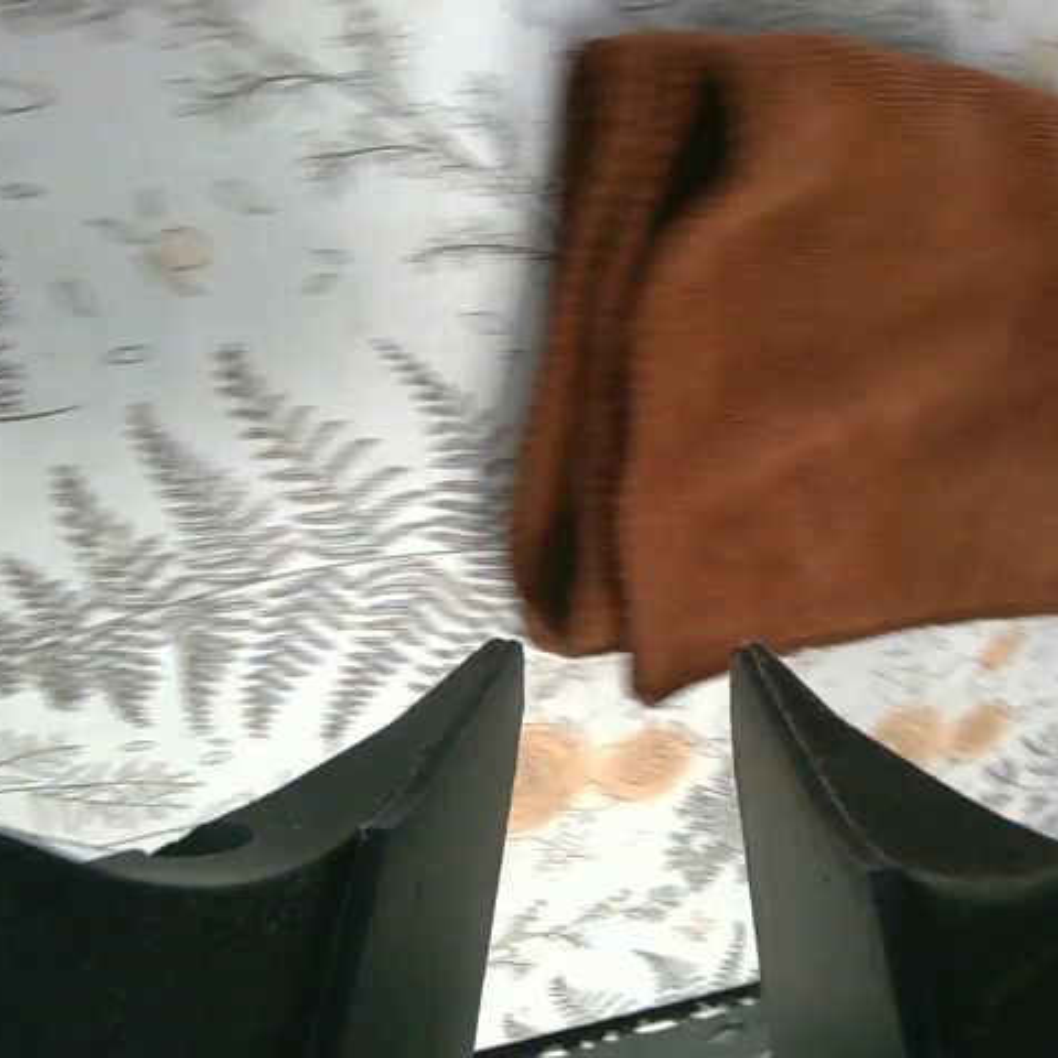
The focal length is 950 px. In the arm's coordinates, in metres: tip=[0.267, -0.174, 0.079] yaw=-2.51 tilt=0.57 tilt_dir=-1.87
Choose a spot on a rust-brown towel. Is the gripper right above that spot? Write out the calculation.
Rust-brown towel: at (957, 314)
Going straight down, the gripper lands at: (469, 464)
Offset right in the picture ~ 0.125 m
Offset up in the picture ~ 0.020 m
Picture right, in the arm's axes = (cos(yaw), sin(yaw)) = (cos(-2.51), sin(-2.51)) = (-0.807, -0.590)
Picture up, in the arm's axes = (-sin(yaw), cos(yaw)) = (0.590, -0.807)
Move = offset right * picture right + offset up * picture up = 0.125 * (-0.807, -0.590) + 0.020 * (0.590, -0.807) = (-0.089, -0.090) m
Goal = tip + move = (0.267, -0.174) + (-0.089, -0.090) = (0.178, -0.264) m
Length of the move = sqrt((-0.089)**2 + (-0.090)**2) = 0.127 m
Lined up (within 0.02 m)? 0.127 >= 0.02, so no
